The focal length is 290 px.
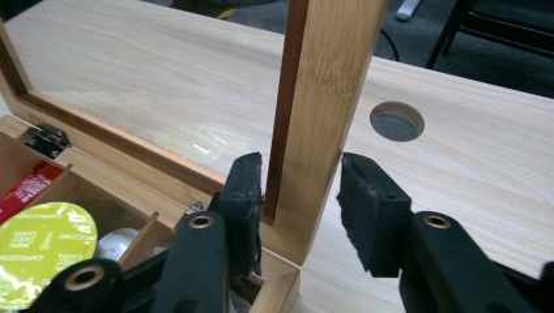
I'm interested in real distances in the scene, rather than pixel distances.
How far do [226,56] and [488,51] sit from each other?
1.38 m

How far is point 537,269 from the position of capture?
19.2cm

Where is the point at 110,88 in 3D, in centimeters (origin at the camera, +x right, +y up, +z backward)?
(-18.8, 7.7, -32.0)

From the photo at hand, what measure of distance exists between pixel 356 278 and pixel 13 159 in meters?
0.26

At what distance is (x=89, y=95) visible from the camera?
12.38 inches

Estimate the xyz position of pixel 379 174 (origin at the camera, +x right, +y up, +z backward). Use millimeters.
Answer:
(30, -5, -82)

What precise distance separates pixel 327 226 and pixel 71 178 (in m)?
0.17

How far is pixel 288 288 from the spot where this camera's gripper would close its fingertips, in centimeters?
5.5

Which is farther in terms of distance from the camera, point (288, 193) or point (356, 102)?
point (288, 193)

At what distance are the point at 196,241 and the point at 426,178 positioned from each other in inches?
8.83

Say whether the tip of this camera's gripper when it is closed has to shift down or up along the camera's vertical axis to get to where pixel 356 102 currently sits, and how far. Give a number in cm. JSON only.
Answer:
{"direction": "up", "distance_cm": 2.3}

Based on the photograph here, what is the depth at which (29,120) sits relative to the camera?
0.19 metres

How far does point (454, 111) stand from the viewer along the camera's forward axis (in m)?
0.27

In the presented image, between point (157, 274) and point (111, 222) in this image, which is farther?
point (111, 222)

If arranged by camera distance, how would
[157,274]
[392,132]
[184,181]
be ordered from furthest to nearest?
[392,132] → [184,181] → [157,274]

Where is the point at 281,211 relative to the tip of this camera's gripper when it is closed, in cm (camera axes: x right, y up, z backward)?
(-0.7, -1.7, -0.8)

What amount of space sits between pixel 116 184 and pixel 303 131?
0.12 m

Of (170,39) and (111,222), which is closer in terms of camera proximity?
(111,222)

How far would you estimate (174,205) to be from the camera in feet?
0.50

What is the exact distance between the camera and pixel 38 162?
217 mm

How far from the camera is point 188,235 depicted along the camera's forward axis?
63mm

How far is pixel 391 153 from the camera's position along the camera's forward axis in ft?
0.82

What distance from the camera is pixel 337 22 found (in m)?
0.07

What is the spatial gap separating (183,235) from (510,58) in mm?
1596

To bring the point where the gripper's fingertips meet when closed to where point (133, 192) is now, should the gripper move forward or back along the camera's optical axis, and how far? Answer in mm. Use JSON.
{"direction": "forward", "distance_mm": 46}

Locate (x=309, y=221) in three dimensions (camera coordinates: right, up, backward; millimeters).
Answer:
(13, -27, -116)

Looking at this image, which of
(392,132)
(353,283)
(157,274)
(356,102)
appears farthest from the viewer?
(392,132)
